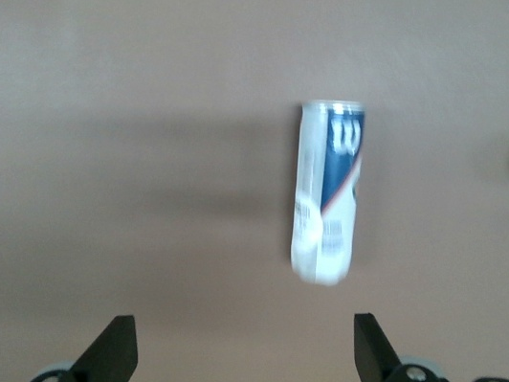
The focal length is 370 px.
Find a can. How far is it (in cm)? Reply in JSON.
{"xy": [332, 123], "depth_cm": 39.3}
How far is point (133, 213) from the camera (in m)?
0.519
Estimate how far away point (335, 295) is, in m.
0.517
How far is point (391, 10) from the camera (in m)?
0.430
